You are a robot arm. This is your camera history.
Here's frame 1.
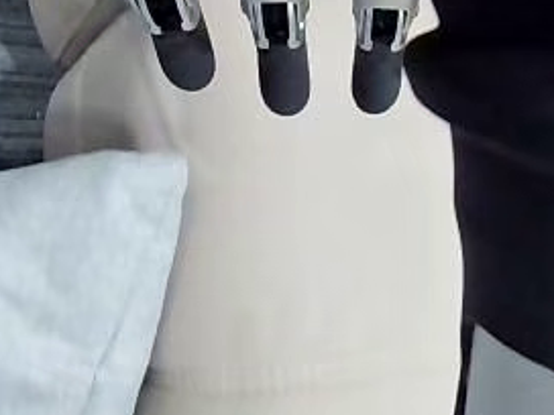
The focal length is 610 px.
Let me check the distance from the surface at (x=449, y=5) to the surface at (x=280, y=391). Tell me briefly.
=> Around 28.7 cm.
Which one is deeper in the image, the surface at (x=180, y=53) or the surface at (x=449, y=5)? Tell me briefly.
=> Farther: the surface at (x=180, y=53)
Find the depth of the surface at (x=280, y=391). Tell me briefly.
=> It's about 32.0 cm away.
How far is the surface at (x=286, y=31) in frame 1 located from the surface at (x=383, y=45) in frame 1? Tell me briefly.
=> Around 4.0 cm.
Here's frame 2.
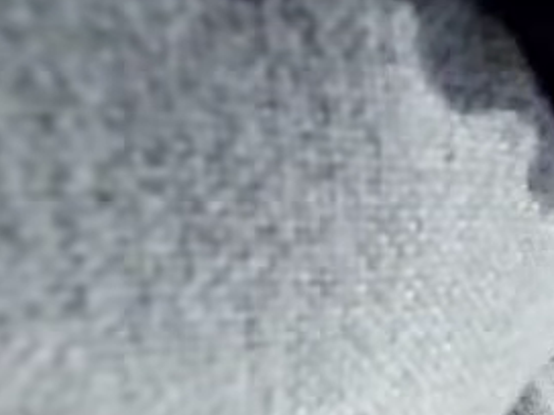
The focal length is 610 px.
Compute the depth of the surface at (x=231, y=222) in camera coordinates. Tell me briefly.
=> Around 5.8 cm.
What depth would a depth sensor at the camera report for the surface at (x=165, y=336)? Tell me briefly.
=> The depth is 5.8 cm.
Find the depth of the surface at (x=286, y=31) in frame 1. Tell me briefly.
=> 17.6 cm from the camera.
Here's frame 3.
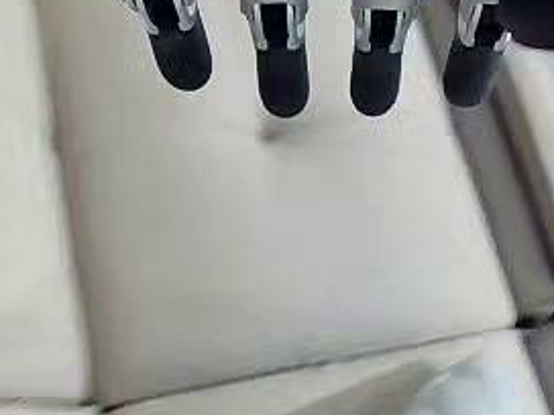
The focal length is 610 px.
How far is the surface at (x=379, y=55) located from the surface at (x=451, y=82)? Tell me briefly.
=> My estimate is 2.3 cm.
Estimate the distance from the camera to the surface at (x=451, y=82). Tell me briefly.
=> Roughly 17.9 cm.
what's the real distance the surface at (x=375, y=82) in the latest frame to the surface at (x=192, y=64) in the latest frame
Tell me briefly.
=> I get 5.6 cm.
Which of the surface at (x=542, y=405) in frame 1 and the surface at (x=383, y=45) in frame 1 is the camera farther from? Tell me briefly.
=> The farther one is the surface at (x=383, y=45) in frame 1.
